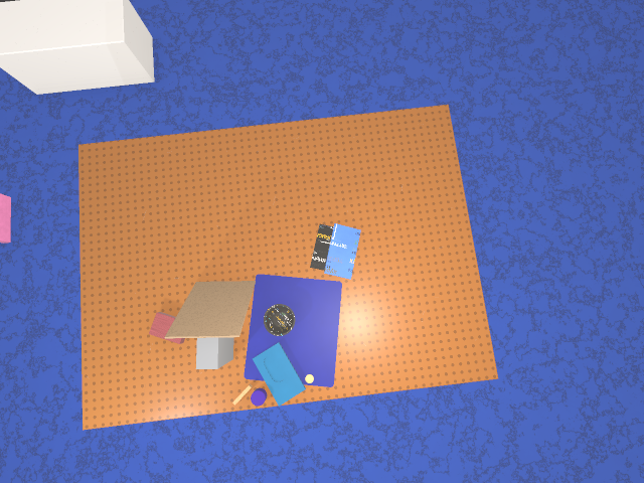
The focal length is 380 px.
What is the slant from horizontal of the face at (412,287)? about 0°
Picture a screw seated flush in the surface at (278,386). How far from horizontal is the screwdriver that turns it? about 88°
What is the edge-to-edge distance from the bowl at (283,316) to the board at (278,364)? about 23 mm
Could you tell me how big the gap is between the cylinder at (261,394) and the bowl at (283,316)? about 152 mm
